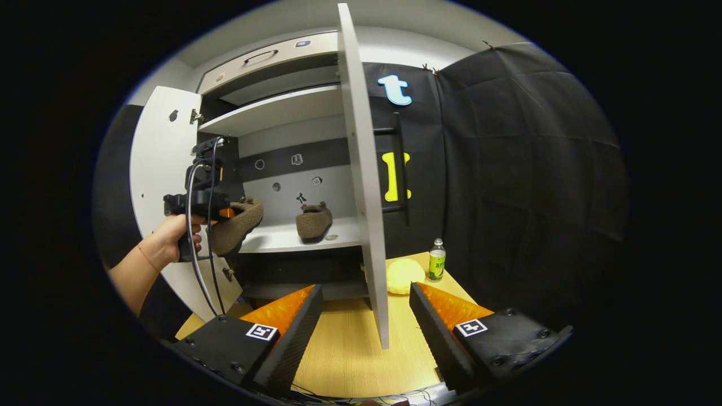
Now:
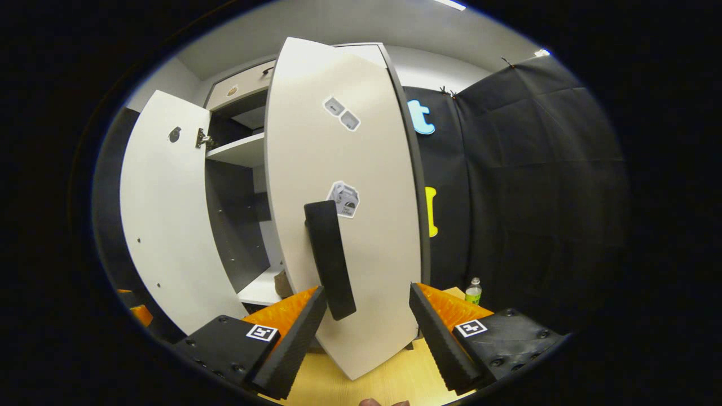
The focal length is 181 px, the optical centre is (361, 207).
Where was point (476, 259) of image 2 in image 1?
[451, 225]
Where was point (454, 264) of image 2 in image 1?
[429, 228]
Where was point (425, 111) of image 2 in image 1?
[403, 85]
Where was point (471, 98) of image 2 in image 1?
[451, 75]
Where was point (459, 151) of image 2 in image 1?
[436, 122]
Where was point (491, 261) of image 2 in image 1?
[465, 229]
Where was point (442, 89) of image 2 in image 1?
[424, 66]
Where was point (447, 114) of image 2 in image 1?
[427, 88]
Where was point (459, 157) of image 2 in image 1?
[436, 127]
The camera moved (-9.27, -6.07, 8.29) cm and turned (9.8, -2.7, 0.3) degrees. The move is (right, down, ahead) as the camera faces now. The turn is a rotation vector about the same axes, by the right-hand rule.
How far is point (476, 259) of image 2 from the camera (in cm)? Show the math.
Match in image 1: (451, 225)
Lens distortion: too large to triangulate
Depth by eye ≈ 102.4 cm
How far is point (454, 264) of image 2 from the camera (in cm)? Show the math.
Match in image 1: (429, 228)
Lens distortion: too large to triangulate
Depth by eye ≈ 108.2 cm
